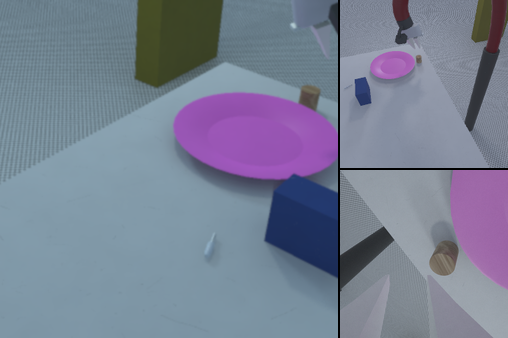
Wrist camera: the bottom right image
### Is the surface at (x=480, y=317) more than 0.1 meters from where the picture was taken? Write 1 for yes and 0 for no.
1

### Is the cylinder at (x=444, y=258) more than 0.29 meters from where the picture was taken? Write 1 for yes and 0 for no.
0

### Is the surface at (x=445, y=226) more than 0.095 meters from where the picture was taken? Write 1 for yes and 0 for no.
1

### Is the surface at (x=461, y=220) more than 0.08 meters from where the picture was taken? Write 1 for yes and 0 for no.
1

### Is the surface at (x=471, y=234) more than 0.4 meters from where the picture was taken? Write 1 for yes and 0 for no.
0

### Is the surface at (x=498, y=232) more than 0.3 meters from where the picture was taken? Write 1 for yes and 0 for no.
0

